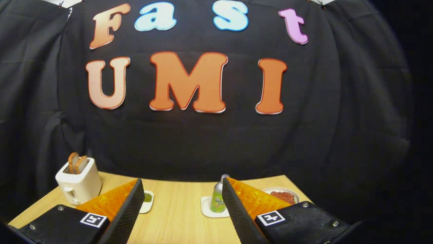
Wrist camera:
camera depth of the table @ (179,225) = 42.7cm
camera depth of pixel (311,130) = 84.8cm
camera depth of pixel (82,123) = 72.0cm
